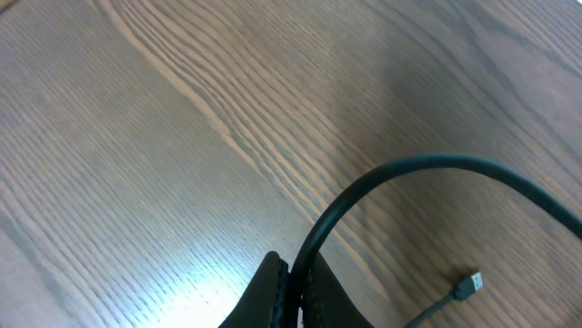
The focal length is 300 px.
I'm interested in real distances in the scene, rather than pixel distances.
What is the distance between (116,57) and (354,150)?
24.1 centimetres

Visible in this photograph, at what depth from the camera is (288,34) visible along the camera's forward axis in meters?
0.285

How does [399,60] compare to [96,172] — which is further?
[399,60]

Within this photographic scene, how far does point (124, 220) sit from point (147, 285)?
0.195ft

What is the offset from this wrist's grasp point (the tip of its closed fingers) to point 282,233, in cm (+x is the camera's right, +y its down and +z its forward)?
(-0.8, 2.6, 15.9)

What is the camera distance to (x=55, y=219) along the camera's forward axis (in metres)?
0.254

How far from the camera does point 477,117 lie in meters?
0.275

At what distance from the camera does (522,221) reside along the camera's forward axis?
0.854 feet

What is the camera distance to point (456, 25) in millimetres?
290

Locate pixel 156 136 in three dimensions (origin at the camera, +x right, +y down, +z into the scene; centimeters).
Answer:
(-12.4, -2.6, 26.6)

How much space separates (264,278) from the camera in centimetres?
7.3

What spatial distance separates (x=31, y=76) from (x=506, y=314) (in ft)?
1.563

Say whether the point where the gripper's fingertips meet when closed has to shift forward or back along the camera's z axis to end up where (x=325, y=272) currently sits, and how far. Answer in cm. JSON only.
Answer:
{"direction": "back", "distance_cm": 1.8}

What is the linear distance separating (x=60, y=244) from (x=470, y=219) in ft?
1.173

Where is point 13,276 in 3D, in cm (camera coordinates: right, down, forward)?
(-23.6, 9.4, 24.6)

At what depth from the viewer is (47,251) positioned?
0.819ft

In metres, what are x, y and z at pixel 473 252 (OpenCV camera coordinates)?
(0.157, 0.077, 0.255)

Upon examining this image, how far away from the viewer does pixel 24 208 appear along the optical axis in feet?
0.837

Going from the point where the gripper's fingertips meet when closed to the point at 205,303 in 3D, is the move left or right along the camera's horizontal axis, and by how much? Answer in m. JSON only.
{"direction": "left", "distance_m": 0.072}

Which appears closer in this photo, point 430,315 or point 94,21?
point 430,315

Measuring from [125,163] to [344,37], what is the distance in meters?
0.235

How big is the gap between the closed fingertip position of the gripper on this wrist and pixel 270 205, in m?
0.164

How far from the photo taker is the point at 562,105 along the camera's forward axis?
0.278 meters

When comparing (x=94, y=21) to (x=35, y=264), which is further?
(x=94, y=21)

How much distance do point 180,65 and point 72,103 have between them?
0.105 m
